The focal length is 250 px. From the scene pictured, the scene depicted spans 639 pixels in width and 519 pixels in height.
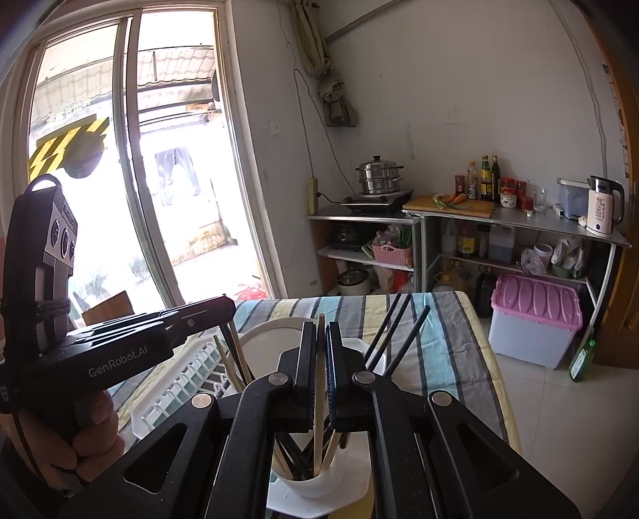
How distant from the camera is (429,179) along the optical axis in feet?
4.50

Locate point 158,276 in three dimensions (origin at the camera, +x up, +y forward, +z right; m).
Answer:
(-0.042, 1.086, -0.826)

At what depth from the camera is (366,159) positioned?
63.47 inches

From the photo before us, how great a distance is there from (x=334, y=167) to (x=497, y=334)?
146.8 centimetres

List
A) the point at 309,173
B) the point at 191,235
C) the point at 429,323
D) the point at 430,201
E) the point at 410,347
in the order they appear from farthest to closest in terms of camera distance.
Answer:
the point at 191,235 > the point at 309,173 > the point at 430,201 > the point at 429,323 > the point at 410,347

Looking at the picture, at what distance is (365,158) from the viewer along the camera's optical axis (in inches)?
63.52

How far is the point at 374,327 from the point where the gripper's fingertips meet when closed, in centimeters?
33.7

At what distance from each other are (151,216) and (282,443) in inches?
46.85

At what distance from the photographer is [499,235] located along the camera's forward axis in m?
1.06

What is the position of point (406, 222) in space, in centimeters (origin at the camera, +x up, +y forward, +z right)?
(21.6, 109.4, 41.9)

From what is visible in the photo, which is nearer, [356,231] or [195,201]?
[356,231]

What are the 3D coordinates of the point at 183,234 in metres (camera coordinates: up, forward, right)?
(0.419, 2.705, -1.662)

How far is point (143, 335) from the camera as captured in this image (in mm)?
86

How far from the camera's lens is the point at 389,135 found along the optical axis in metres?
1.42

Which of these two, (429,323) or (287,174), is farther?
(287,174)

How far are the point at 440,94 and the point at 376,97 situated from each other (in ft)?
1.49

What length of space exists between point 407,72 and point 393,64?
11.0 centimetres

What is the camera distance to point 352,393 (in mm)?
74

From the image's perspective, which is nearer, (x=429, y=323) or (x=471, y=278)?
(x=429, y=323)

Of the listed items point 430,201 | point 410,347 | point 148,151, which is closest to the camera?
point 410,347

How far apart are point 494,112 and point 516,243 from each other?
76.3 centimetres

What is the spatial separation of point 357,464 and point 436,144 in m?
1.58

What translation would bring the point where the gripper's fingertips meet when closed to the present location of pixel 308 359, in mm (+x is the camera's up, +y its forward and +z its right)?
(1, -37, -4)

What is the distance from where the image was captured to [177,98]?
210.8 cm

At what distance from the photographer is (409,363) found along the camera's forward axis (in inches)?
13.57

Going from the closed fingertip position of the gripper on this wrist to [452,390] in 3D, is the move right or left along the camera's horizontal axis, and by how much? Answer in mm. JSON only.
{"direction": "right", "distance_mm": 187}

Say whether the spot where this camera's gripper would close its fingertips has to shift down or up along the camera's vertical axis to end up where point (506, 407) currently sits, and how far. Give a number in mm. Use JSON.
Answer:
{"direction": "down", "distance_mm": 148}
